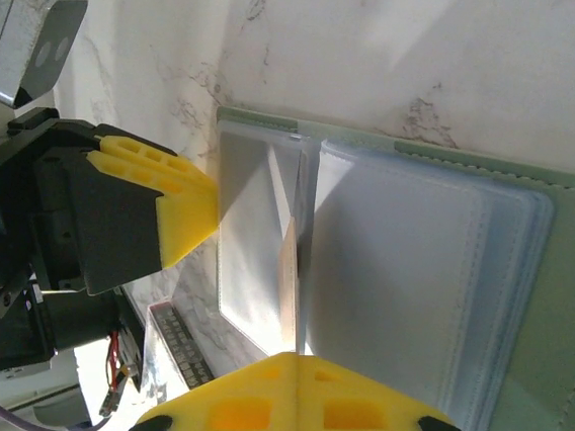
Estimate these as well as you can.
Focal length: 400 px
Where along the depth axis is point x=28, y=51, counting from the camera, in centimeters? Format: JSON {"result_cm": 13.1}
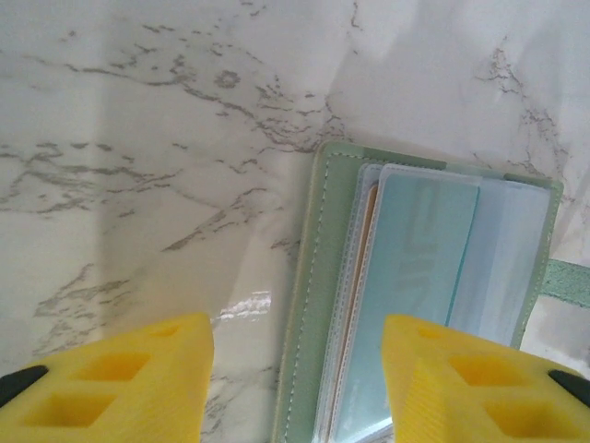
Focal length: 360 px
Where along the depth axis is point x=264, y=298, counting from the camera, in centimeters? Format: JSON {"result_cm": 10.2}
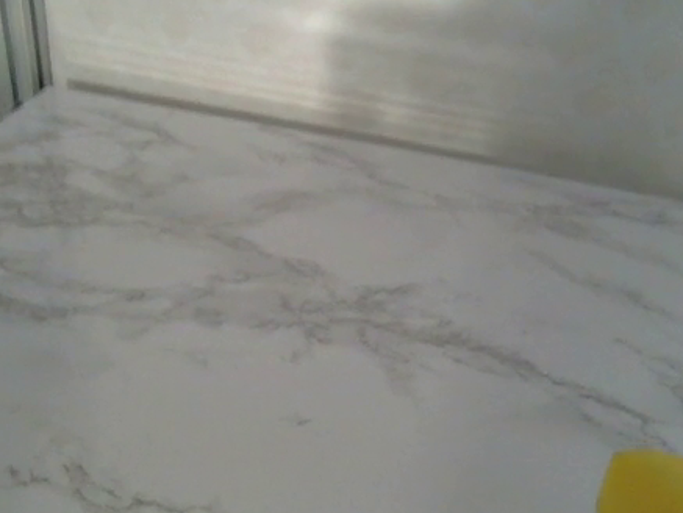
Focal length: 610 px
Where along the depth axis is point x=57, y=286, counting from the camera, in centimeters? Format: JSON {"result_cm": 28.4}
